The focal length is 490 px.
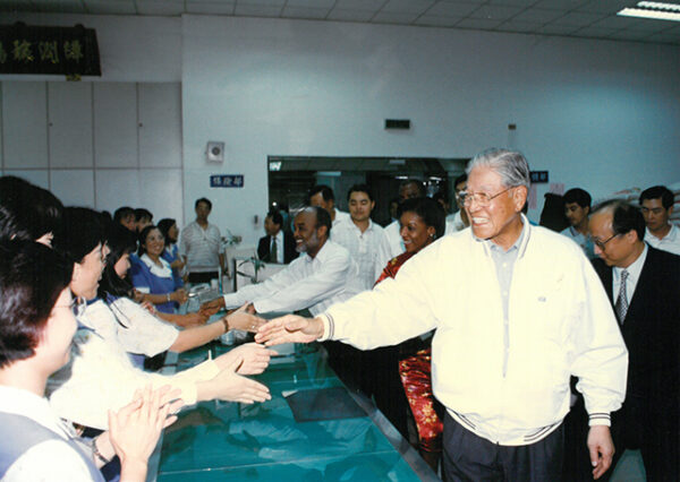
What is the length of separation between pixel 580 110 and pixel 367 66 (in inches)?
140

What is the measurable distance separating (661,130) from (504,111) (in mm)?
2881

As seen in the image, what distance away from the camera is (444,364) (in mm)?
1581

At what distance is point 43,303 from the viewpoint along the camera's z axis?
2.87ft

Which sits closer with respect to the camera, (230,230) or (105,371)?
(105,371)

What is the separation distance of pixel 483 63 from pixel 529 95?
0.91m

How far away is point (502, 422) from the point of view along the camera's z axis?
4.91 ft

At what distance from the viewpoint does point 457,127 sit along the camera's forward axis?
7.41 m

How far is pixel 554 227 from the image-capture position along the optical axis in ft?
15.3

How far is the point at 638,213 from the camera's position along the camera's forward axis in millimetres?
2062

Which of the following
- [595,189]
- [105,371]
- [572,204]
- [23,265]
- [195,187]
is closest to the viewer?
[23,265]

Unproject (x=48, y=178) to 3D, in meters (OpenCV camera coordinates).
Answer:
(-4.03, -0.87, 6.77)

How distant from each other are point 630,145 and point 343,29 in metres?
5.05

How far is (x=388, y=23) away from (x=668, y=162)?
17.3 ft

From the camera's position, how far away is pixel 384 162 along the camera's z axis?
7227mm

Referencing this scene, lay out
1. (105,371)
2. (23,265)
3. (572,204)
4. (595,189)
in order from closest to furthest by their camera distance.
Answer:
1. (23,265)
2. (105,371)
3. (572,204)
4. (595,189)

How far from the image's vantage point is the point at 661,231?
3510mm

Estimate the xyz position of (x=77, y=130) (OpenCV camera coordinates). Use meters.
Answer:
(-3.64, -1.53, 6.79)

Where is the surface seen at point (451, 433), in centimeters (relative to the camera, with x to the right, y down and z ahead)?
(37, 64, 163)

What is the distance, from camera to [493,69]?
752cm

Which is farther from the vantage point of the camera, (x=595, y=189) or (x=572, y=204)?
(x=595, y=189)

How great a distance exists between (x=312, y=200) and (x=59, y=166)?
14.1 ft

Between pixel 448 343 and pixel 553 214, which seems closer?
pixel 448 343
